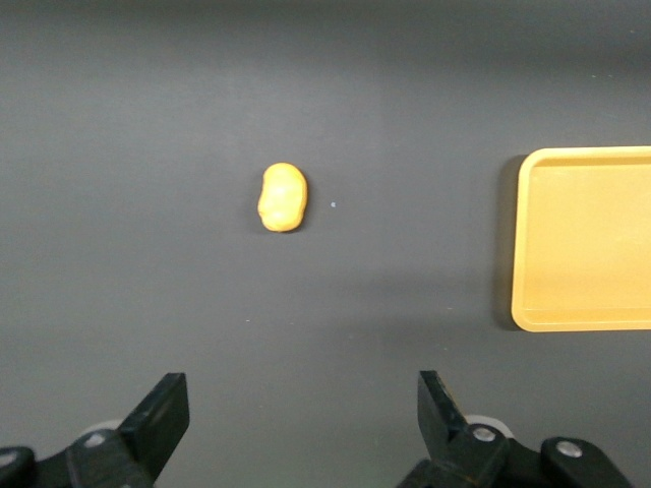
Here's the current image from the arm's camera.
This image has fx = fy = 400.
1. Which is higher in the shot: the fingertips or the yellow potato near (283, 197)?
The yellow potato near (283, 197) is higher in the shot.
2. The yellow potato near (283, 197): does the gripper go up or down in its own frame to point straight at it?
In gripper coordinates, the vertical direction toward the yellow potato near (283, 197) is up.
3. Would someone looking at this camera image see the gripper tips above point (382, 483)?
Yes.
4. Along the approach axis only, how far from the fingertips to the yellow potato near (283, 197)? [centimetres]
Counting only the direction the gripper points, the yellow potato near (283, 197) is ahead of the jaw tips by 37.6 centimetres.
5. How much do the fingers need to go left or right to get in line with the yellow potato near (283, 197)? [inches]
Taken left-right from the claw, the yellow potato near (283, 197) is located 2.0 inches to the left.
